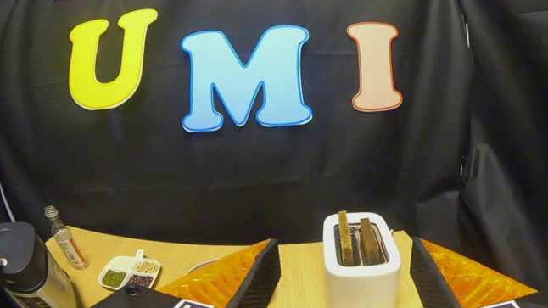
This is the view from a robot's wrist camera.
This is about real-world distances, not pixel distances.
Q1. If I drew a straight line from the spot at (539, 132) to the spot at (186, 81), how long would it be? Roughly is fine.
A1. About 1.02 m apart.

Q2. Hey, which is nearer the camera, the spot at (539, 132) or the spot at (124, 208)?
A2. Should be the spot at (539, 132).

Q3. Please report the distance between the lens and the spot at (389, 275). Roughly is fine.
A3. It's about 0.35 m away.

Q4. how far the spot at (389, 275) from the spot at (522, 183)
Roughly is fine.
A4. I'd say 0.60 m.

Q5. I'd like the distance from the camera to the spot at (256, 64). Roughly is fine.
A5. Somewhere near 0.72 m.

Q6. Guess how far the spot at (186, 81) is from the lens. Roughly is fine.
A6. I'd say 0.72 m.

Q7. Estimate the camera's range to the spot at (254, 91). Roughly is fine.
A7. It's about 0.73 m away.

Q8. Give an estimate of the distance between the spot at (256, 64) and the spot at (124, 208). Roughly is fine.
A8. About 0.66 m.

